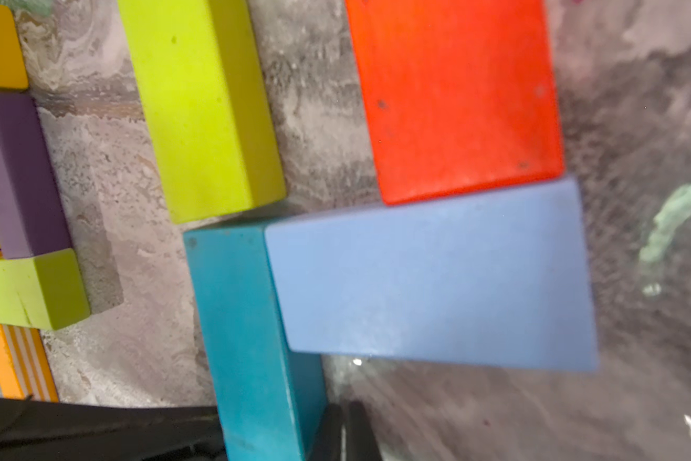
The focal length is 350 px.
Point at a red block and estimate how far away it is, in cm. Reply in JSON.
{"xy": [452, 55], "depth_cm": 5.5}
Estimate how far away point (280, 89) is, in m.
0.09
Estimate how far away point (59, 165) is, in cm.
14.7
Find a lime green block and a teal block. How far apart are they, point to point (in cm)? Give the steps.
Lime green block: at (196, 77), depth ≈ 8.1 cm
Teal block: at (257, 350), depth ≈ 8.9 cm
Gap in the image plane ≈ 6.2 cm
Depth gap = 8.9 − 8.1 = 0.8 cm
Total distance = √(gap in the image plane² + depth gap²) = √(6.2² + 0.8²) = 6.3 cm
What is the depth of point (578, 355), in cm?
5.5
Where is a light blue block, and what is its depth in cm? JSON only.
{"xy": [430, 284], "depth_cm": 6.4}
